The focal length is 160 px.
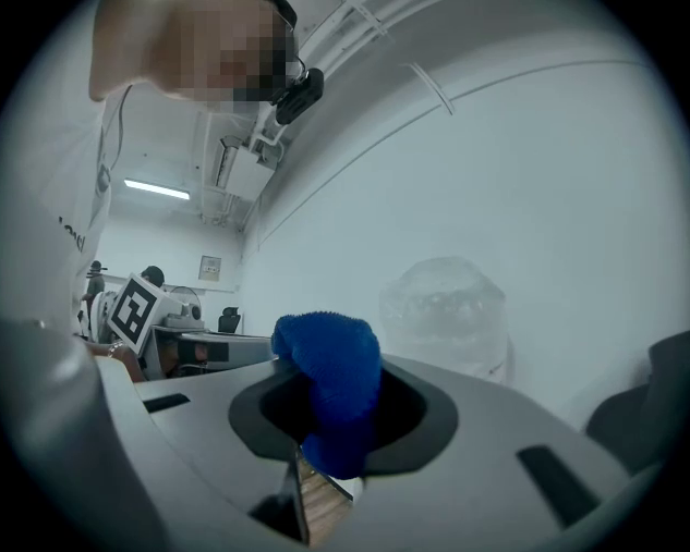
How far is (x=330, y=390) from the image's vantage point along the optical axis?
0.066m

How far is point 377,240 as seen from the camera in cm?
66.3

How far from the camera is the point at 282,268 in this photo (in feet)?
4.500

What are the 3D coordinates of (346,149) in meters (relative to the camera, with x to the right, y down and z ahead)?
(0.008, -0.832, 0.925)

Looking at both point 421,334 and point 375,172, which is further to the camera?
point 375,172

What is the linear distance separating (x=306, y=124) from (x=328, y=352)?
220.1 centimetres

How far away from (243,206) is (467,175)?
3.274 metres

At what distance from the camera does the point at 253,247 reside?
2.411 meters

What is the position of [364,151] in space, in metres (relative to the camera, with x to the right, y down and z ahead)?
(0.112, -0.699, 0.792)

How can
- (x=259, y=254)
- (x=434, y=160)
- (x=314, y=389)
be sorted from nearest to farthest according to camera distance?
(x=314, y=389) < (x=434, y=160) < (x=259, y=254)

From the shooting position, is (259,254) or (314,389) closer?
(314,389)

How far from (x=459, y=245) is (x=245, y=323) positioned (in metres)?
2.850

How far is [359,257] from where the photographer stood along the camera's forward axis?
728 millimetres

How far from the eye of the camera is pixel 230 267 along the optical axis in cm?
317.3

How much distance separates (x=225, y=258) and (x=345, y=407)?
4011mm

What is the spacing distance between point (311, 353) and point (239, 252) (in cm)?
404.1

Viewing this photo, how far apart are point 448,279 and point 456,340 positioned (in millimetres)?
100

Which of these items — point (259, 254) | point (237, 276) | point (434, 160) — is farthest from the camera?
point (237, 276)

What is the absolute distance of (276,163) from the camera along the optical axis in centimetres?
162.4

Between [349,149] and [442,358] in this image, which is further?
[349,149]

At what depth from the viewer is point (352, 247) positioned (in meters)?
0.769

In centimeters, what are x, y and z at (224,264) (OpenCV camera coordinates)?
(-260.6, -25.1, 307.6)

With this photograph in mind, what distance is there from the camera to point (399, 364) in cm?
8.4
